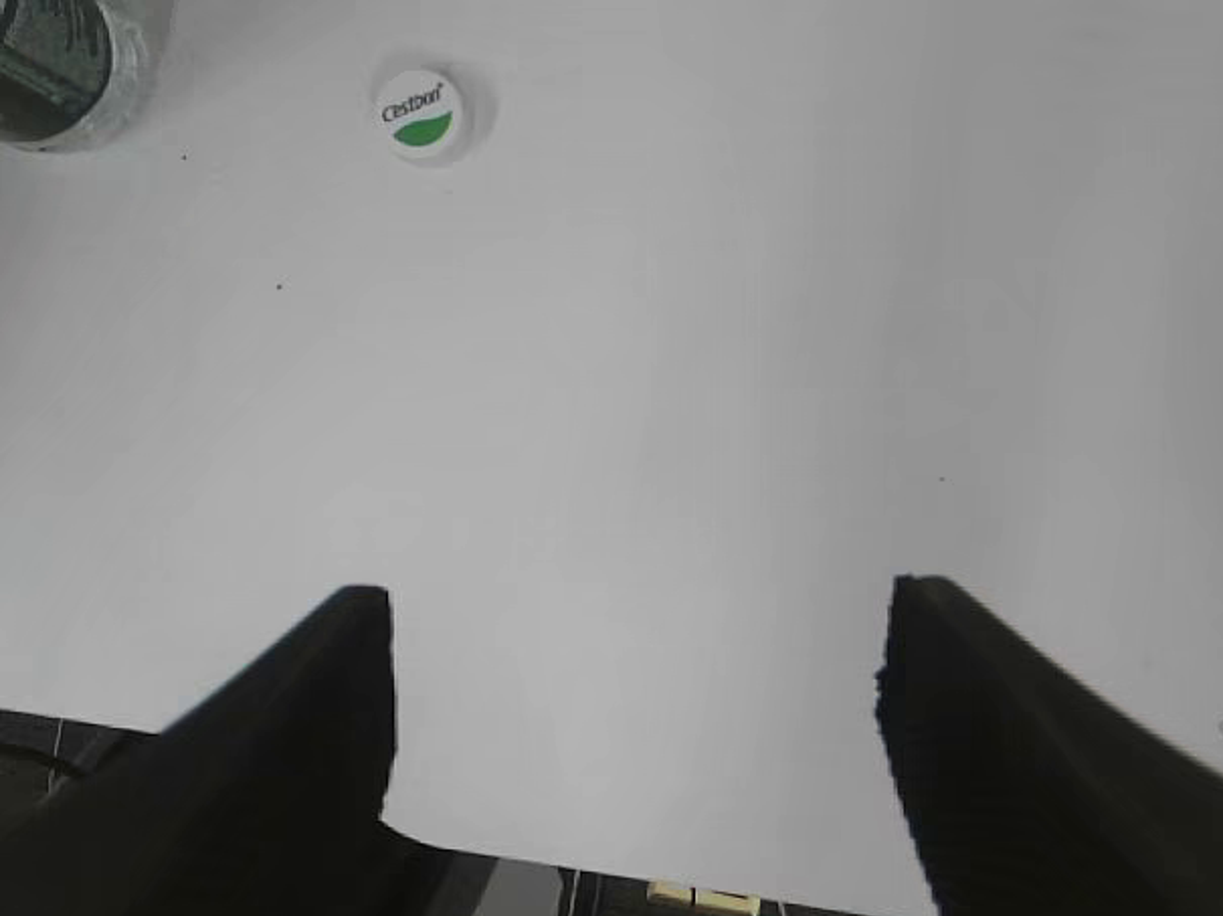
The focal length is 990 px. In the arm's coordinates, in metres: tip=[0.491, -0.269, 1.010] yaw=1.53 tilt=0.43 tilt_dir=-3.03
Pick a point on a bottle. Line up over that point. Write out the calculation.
Bottle: pixel (77, 59)
Going straight down, the gripper lands at: (672, 519)
Offset right in the picture ≈ -0.183 m
Offset up in the picture ≈ 0.146 m
Picture right, in the arm's axes = (cos(yaw), sin(yaw)) = (cos(1.53), sin(1.53)) = (0.041, 0.999)
Picture up, in the arm's axes = (-sin(yaw), cos(yaw)) = (-0.999, 0.041)
Move = offset right × picture right + offset up × picture up = -0.183 × (0.041, 0.999) + 0.146 × (-0.999, 0.041) = (-0.153, -0.177) m
Target = tip + move = (0.491, -0.269) + (-0.153, -0.177) = (0.338, -0.446) m
Distance to move = √((-0.153)² + (-0.177)²) = 0.234 m
Already lined up (within 0.02 m)? 0.234 ≥ 0.02, so no
